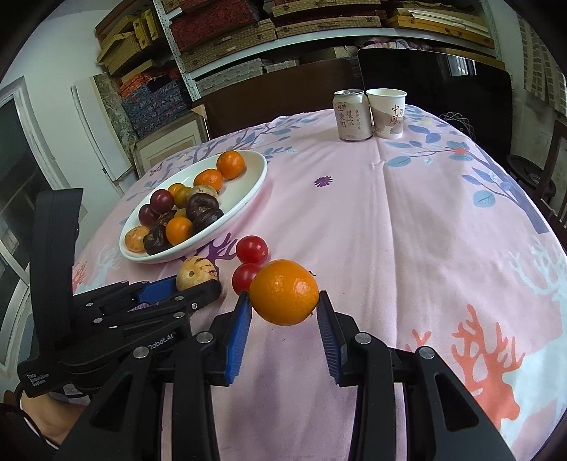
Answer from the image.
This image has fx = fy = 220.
Need the closer of the orange near x=284, y=290 and the drink can to the camera.
1) the orange
2) the drink can
1) the orange

Is the width of the orange near x=284, y=290 above 72 mm?
1) No
2) Yes
1) No

